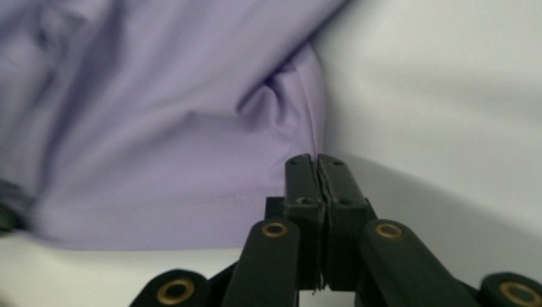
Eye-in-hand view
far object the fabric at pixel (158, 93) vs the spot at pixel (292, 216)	The fabric at pixel (158, 93).
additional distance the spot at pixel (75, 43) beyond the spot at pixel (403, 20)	0.05 m.
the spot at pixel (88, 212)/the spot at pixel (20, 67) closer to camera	The spot at pixel (88, 212).
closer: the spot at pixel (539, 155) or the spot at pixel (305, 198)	The spot at pixel (305, 198).
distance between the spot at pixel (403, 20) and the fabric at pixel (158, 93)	0.13 m.
